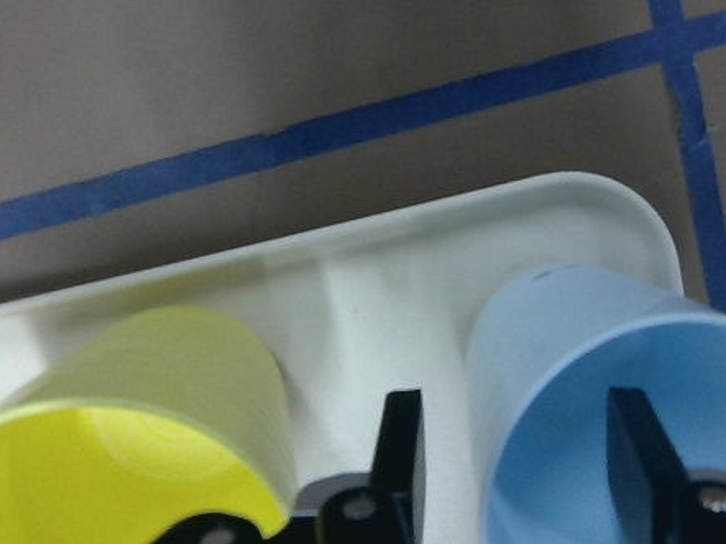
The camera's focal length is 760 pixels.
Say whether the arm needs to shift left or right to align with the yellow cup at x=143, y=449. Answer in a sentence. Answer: Compared with the jaws, the yellow cup at x=143, y=449 is off to the left.
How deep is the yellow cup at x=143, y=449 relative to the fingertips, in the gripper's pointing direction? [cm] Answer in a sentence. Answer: The along-axis distance from the fingertips to the yellow cup at x=143, y=449 works out to 5 cm.
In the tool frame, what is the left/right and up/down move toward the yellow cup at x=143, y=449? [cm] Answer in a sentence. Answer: Aligning the claw with the yellow cup at x=143, y=449 in the gripper frame takes 10 cm left and 3 cm down.
